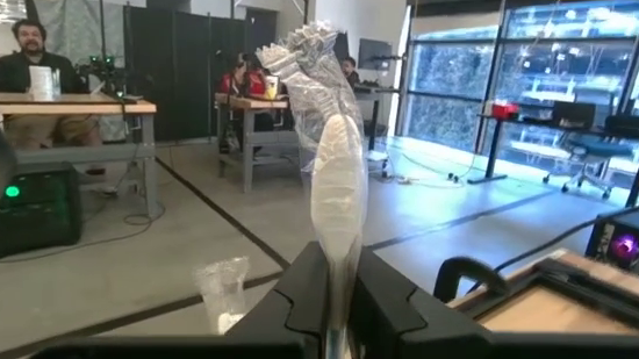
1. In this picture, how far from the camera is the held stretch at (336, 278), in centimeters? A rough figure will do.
9 centimeters
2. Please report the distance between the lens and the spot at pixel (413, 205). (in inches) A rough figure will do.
133 inches
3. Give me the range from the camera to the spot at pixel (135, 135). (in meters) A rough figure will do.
2.77 meters
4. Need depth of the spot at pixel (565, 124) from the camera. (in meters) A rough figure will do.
3.44 meters
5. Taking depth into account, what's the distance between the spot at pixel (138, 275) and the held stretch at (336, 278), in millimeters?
2303 millimeters
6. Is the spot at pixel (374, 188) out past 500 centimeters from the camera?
No
